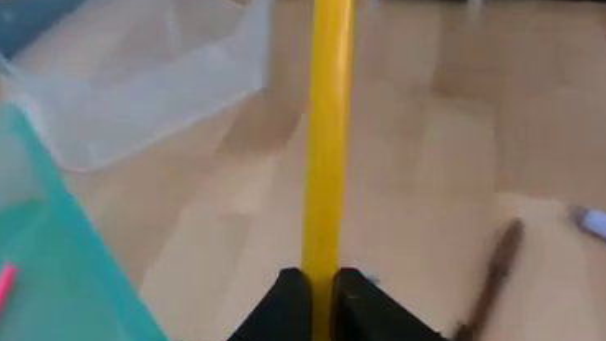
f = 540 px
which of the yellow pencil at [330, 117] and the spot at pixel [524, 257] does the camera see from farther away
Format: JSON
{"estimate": "spot at pixel [524, 257]"}

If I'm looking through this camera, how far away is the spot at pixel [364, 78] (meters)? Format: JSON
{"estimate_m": 0.454}

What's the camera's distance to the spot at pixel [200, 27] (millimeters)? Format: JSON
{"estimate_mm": 498}

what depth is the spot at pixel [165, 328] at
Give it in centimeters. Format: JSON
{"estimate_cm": 26.6}

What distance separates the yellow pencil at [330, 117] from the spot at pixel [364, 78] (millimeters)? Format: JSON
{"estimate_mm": 371}

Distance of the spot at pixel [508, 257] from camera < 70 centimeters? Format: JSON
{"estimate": true}

